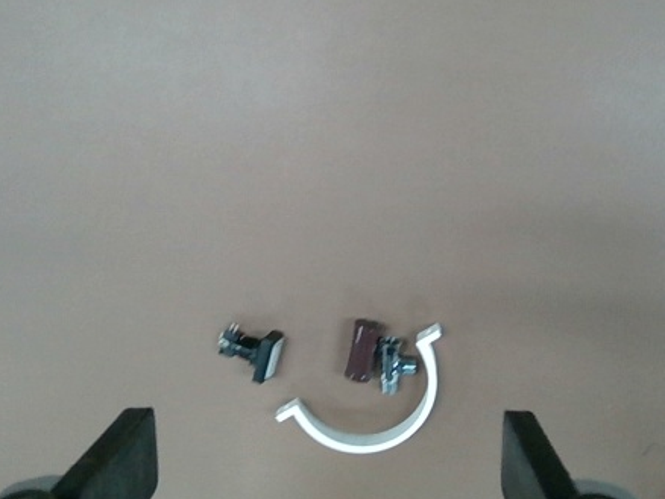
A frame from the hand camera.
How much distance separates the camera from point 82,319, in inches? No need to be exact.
Approximately 26 inches.
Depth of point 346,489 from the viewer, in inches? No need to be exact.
Close to 26 inches.
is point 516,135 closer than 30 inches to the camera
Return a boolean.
True
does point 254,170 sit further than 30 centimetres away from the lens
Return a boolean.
True
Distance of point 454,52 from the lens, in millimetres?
About 561 millimetres from the camera.
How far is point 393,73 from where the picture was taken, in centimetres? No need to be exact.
Around 57 centimetres.
